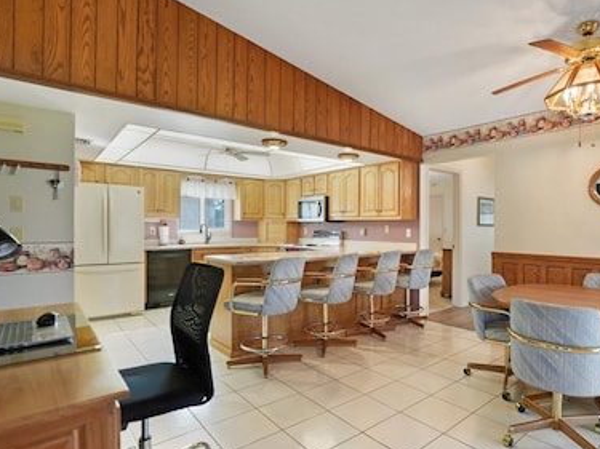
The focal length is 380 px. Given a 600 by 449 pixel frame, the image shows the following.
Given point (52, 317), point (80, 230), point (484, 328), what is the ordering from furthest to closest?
1. point (80, 230)
2. point (484, 328)
3. point (52, 317)

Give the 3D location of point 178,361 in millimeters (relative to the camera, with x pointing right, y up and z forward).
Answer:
(-579, -697, 2042)

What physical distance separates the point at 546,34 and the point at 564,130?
143 cm

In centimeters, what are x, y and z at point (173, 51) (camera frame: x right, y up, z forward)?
(-87, 126, 302)

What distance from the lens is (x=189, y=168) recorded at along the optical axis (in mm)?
6216

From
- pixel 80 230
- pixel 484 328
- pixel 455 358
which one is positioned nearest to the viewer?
pixel 484 328

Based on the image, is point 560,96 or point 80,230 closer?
point 560,96

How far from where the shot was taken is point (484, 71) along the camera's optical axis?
2.96m

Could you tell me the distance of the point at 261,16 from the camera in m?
2.94

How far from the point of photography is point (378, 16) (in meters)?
2.59

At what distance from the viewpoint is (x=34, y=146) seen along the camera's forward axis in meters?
3.44

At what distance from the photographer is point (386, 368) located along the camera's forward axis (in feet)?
10.2

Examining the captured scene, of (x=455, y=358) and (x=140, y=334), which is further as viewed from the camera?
(x=140, y=334)

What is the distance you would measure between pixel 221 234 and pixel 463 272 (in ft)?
13.9

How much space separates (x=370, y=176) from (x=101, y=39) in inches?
135

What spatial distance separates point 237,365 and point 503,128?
11.7 feet

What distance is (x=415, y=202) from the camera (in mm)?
4756

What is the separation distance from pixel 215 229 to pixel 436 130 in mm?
4295

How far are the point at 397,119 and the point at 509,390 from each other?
3.10m

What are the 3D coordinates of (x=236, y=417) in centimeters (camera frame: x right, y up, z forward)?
(-37, -122, 247)

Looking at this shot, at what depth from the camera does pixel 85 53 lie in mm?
2744

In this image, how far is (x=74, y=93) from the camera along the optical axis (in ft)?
9.38

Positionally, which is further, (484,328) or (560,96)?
(484,328)
